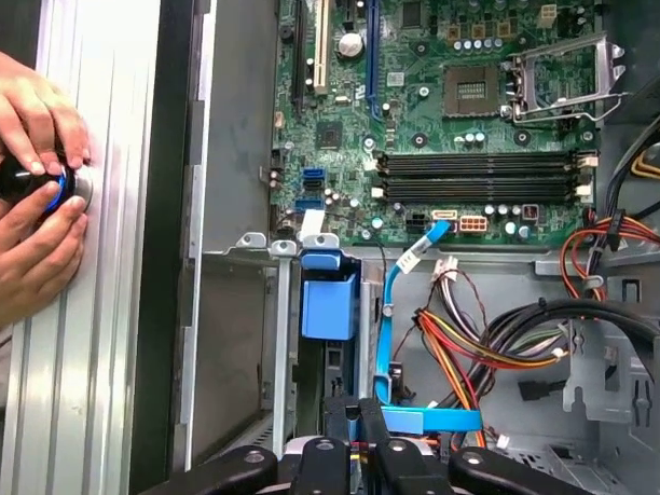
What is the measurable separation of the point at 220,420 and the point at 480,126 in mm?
280

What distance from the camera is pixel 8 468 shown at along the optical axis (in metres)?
0.402

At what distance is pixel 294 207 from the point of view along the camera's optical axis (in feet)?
1.138

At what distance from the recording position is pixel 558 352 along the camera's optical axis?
25.9cm

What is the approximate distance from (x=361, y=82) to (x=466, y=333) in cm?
21.3

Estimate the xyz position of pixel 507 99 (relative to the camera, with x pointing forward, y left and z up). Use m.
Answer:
(0.324, -0.134, 0.112)

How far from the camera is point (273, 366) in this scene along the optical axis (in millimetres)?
358

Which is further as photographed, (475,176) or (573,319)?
(475,176)

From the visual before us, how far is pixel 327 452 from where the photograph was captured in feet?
0.352

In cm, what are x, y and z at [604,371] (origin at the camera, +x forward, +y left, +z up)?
(25.7, -16.7, -7.5)

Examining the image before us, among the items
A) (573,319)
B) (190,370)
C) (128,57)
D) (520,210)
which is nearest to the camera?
(190,370)

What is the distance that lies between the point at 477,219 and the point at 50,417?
1.401 ft

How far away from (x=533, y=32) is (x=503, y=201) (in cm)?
13.2

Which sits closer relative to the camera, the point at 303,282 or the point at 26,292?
the point at 303,282

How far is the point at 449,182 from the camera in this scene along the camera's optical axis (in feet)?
1.057

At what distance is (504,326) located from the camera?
0.281 metres

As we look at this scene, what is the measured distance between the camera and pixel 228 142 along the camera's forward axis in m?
0.287

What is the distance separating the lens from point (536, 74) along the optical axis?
1.052 ft

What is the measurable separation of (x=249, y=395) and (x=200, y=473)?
0.768ft

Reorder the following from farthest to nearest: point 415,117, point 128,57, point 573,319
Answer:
point 128,57
point 415,117
point 573,319

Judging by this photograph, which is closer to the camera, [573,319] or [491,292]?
[573,319]

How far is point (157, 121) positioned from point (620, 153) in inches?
12.42

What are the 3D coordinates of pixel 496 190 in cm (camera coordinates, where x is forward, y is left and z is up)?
(31.4, -12.2, 4.2)
